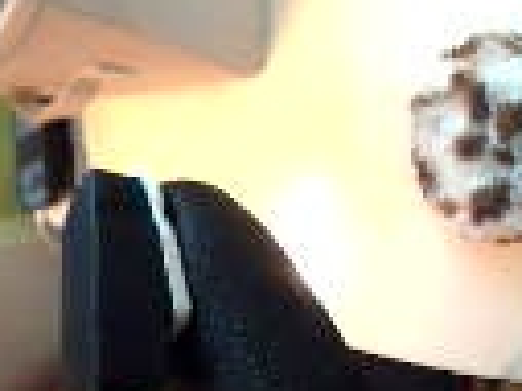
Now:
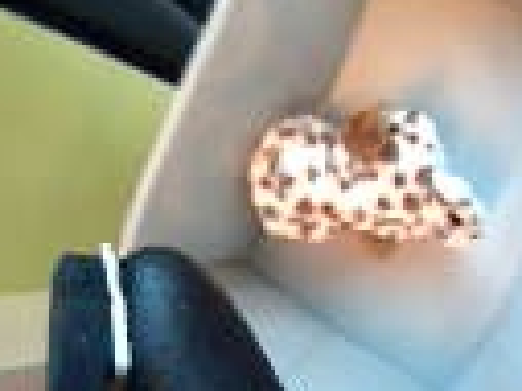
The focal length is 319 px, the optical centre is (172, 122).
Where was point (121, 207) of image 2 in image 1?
[25, 122]
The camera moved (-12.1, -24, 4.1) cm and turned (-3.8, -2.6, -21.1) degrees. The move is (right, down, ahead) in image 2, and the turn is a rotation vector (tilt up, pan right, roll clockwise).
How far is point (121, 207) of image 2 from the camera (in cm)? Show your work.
In image 1: (25, 122)
Lens distortion: too large to triangulate
Estimated depth ~ 45.6 cm
